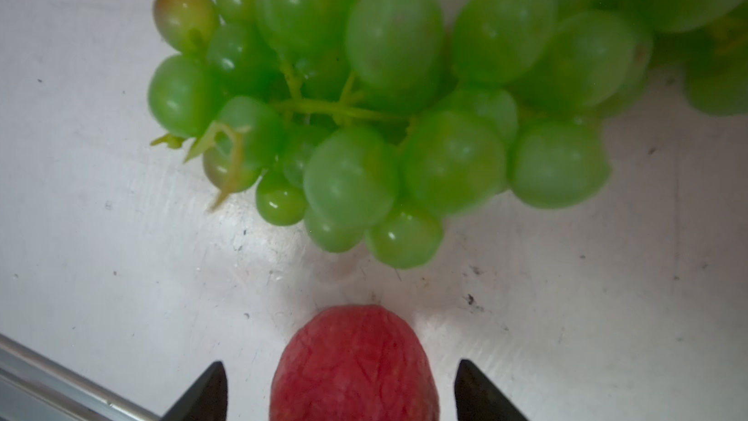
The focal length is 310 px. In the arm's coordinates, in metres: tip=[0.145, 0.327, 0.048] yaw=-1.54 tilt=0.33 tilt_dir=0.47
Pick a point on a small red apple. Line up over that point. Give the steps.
Small red apple: at (355, 397)
Where the gripper would land: (333, 377)
Offset right in the picture ≈ 0.007 m
Offset up in the picture ≈ 0.004 m
Picture right, in the arm's axes = (cos(yaw), sin(yaw)) = (cos(-1.54), sin(-1.54)) = (0.031, -1.000)
Picture up, in the arm's axes = (-sin(yaw), cos(yaw)) = (1.000, 0.031)
Move = offset right × picture right + offset up × picture up = 0.007 × (0.031, -1.000) + 0.004 × (1.000, 0.031) = (0.004, -0.007) m
Target = tip + move = (0.145, 0.327) + (0.004, -0.007) = (0.149, 0.320) m
Length of the move = √(0.004² + (-0.007)²) = 0.008 m
Lined up already (within 0.02 m)? 0.008 < 0.02, so yes
